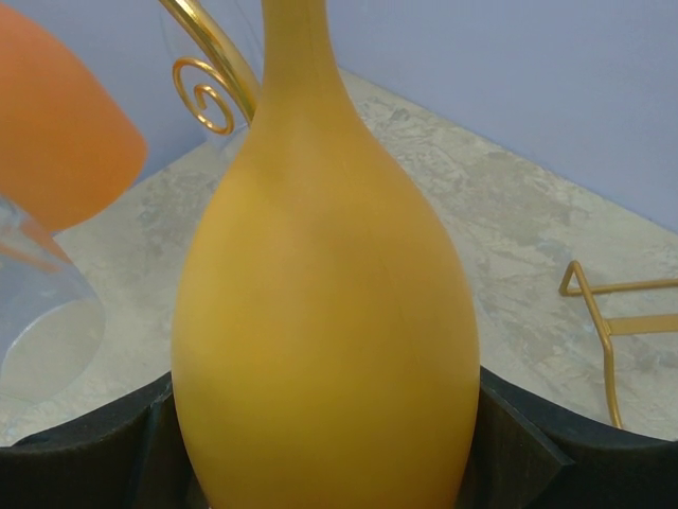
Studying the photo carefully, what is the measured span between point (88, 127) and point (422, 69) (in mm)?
386

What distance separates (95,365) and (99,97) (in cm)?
25.8

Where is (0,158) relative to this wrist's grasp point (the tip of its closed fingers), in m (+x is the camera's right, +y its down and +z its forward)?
(-0.141, -0.078, 0.048)

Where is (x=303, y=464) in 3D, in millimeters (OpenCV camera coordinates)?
(-6, 34, 74)

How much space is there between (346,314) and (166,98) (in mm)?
538

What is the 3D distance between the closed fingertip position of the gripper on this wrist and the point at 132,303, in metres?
0.336

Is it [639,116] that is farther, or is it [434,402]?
[639,116]

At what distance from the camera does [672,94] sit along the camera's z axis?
327 millimetres

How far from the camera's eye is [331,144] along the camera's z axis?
71 mm

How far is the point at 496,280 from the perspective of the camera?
0.378m

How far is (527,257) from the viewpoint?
0.387 metres

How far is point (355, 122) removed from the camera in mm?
74

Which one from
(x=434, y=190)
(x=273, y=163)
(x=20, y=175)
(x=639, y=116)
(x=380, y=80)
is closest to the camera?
(x=273, y=163)

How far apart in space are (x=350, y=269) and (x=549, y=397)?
0.981 feet

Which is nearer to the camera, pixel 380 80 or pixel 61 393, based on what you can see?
pixel 61 393

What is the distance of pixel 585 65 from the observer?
0.363 meters

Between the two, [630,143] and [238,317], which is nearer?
[238,317]

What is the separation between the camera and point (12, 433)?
36.1 centimetres

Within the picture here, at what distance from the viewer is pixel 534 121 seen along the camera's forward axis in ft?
1.403

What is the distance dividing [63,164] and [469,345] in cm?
20.4

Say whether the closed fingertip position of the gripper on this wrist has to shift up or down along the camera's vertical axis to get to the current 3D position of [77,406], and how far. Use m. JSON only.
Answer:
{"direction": "down", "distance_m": 0.086}

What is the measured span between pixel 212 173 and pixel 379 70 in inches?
9.30

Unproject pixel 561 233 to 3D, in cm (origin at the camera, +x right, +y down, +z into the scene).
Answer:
(19.2, -1.8, 39.5)

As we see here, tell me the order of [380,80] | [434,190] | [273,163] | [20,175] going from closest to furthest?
[273,163]
[20,175]
[434,190]
[380,80]

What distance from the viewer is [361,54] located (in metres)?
0.568

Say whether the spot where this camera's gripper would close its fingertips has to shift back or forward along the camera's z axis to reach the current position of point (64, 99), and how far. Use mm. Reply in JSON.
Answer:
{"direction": "forward", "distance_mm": 54}

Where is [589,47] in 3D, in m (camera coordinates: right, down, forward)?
(0.193, -0.160, 0.353)
